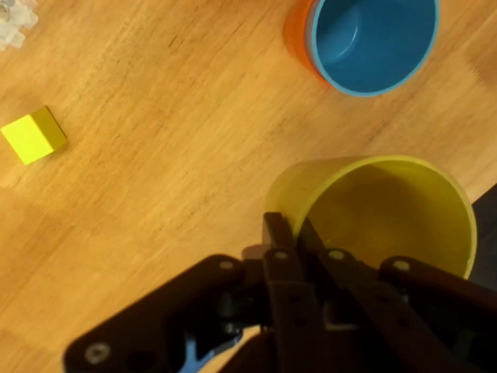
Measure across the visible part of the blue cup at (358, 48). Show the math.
Real size ≈ 7.5 cm
Edge pixels: (308, 48), (431, 48)
Size in the image = 431 - 308 = 123 px
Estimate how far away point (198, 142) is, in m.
0.36
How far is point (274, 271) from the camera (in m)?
0.12
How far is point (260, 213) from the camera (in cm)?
39.3
